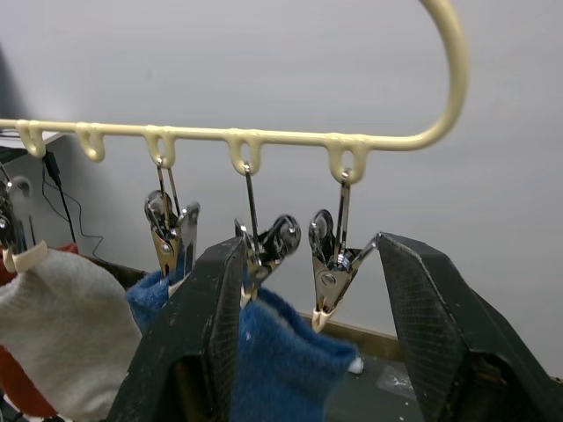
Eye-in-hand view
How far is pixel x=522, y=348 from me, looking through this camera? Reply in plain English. The camera sees pixel x=522, y=348 at a depth of 6.2 cm.
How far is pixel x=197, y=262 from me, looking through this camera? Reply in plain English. The camera sees pixel x=197, y=262 at a depth of 8.1 cm.
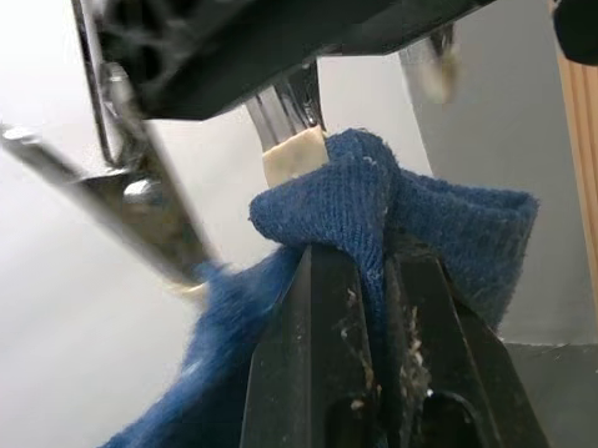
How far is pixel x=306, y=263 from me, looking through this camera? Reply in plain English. The camera sees pixel x=306, y=263 at a depth of 7.8 cm.
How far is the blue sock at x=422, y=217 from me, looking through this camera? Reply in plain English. The camera sees the blue sock at x=422, y=217 at a depth of 10.0 cm.
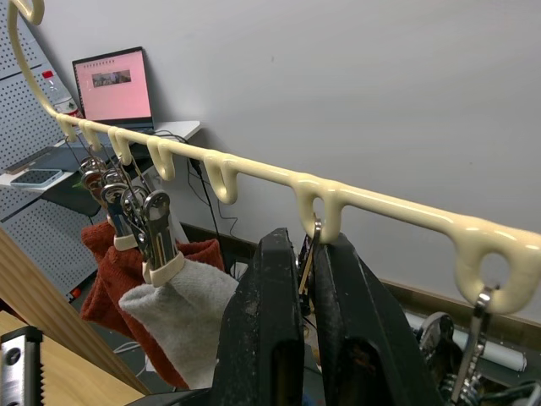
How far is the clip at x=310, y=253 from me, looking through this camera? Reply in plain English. The camera sees the clip at x=310, y=253 at a depth of 8.9 cm.
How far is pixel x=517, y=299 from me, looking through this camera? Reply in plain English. The camera sees pixel x=517, y=299 at a depth of 7.1 cm.
